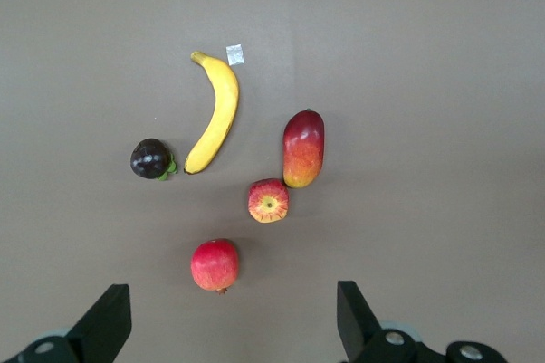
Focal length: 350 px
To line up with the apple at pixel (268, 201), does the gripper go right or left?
right
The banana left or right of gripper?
left
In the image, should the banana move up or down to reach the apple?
down
